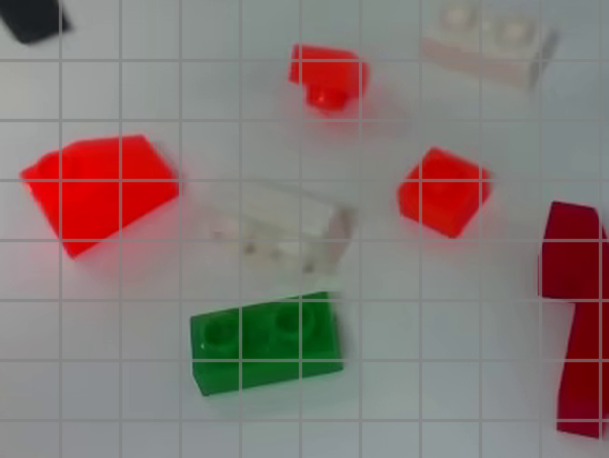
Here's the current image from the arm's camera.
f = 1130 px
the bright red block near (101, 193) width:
3 centimeters.
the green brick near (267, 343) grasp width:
2 centimeters.
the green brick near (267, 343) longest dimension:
3 centimeters.
